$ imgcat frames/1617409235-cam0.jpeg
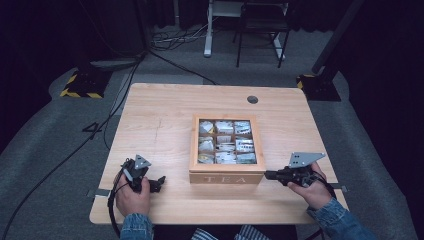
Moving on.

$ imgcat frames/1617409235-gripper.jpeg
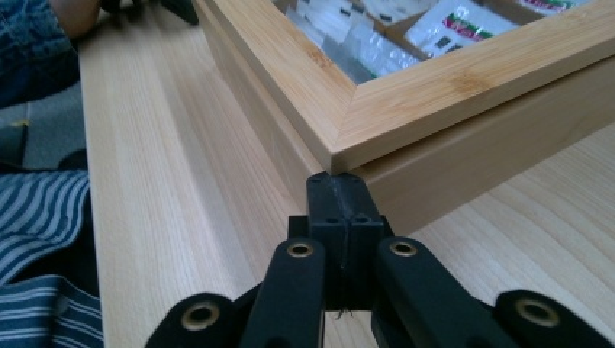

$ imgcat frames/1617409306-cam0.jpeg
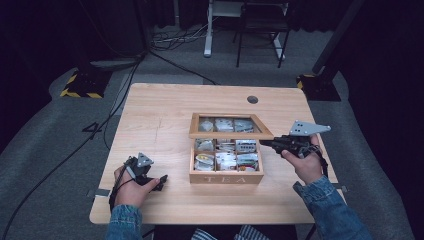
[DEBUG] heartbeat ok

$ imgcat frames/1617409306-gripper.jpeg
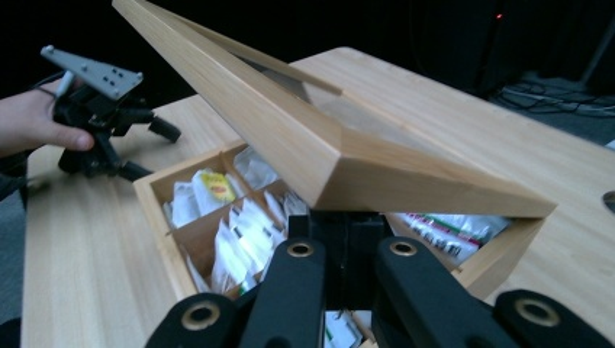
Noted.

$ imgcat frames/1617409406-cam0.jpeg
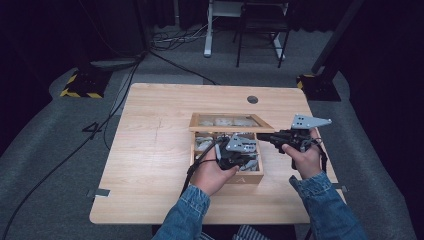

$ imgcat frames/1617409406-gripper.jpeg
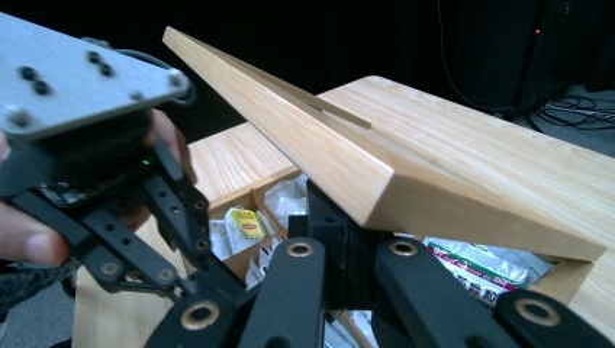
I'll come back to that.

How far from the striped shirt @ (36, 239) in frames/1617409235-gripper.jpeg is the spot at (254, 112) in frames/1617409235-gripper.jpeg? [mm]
I get 164 millimeters.
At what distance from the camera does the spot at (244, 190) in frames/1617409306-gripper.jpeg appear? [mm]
Somewhere near 270 millimeters.
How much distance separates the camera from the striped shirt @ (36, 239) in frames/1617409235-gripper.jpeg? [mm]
Its depth is about 202 millimeters.
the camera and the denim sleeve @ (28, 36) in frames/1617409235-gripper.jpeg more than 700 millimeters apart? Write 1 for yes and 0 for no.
0
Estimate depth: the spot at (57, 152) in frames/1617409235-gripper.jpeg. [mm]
1163 millimeters or so.
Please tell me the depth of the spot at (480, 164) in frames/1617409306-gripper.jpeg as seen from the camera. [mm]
Approximately 370 millimeters.
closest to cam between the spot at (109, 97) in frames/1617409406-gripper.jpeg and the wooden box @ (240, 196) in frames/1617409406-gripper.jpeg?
The spot at (109, 97) in frames/1617409406-gripper.jpeg, by the look of it.
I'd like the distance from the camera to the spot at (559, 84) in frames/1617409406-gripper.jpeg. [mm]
Somewhere near 1794 millimeters.
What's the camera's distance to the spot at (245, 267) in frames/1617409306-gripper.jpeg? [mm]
I'd say 207 millimeters.
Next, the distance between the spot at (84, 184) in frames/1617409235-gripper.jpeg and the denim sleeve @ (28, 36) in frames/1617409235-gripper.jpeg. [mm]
My estimate is 194 millimeters.
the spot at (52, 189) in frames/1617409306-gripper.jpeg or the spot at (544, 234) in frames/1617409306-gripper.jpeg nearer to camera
The spot at (544, 234) in frames/1617409306-gripper.jpeg.
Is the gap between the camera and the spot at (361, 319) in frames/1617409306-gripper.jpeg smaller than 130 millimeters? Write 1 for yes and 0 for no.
0
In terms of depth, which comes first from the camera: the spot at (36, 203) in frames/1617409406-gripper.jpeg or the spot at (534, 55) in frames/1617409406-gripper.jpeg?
It's the spot at (36, 203) in frames/1617409406-gripper.jpeg.
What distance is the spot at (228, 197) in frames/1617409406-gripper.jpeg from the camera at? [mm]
Somewhere near 306 millimeters.
